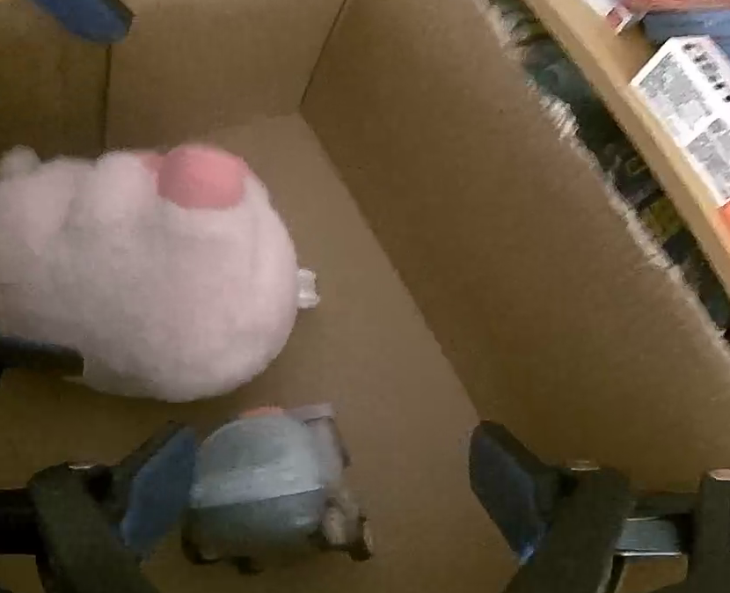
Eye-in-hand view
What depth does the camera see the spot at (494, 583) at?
about 0.217 meters
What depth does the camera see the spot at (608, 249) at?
about 0.174 meters
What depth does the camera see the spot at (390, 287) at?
about 0.254 meters
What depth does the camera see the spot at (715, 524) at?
about 0.073 meters
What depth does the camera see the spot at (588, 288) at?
about 0.183 meters
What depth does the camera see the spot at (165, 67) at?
about 0.215 meters
